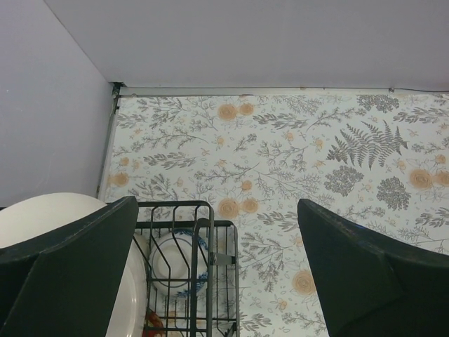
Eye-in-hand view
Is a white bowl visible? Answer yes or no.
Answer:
yes
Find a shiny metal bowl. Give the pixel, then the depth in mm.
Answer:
No shiny metal bowl in view, so I can't say.
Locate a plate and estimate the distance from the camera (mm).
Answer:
(42, 218), 208 mm
